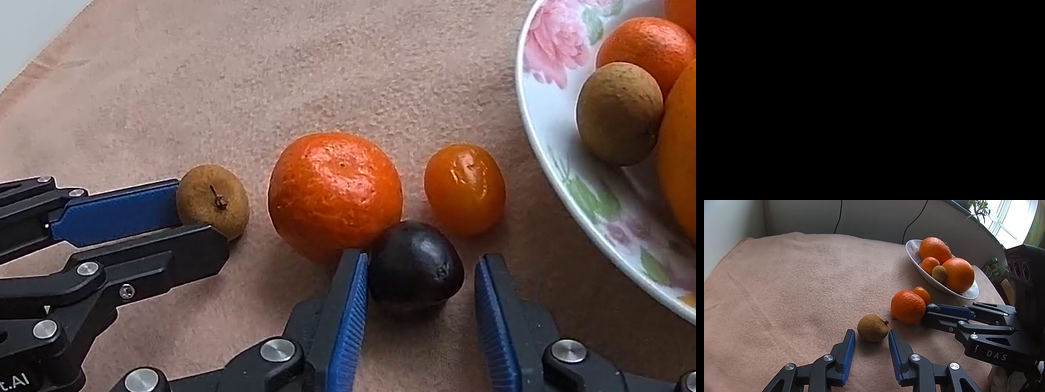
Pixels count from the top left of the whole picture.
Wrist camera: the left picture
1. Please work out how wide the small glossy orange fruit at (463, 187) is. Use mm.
I'd estimate 23 mm.
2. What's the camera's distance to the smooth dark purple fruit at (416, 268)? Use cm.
It's about 11.0 cm away.
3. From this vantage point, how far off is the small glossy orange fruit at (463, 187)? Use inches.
5.0 in, roughly.
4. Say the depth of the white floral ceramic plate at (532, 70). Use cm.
13.3 cm from the camera.
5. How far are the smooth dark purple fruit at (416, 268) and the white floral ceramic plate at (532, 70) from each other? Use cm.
Looks like 6.8 cm.
